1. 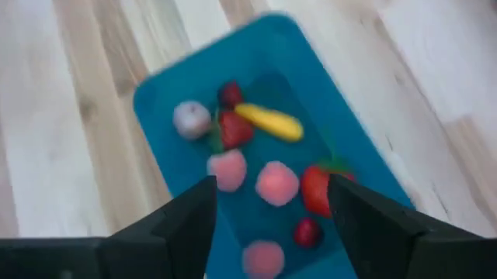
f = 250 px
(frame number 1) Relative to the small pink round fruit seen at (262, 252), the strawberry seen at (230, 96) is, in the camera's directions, 2.7 centimeters left, 12.2 centimeters up and 3.0 centimeters forward.
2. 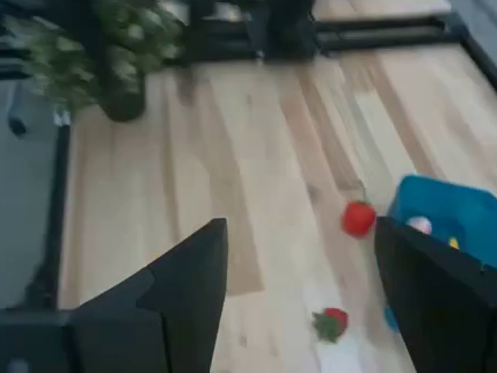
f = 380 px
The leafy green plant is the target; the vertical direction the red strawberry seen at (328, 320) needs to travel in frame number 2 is up.
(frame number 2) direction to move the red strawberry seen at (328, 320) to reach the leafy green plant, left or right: left
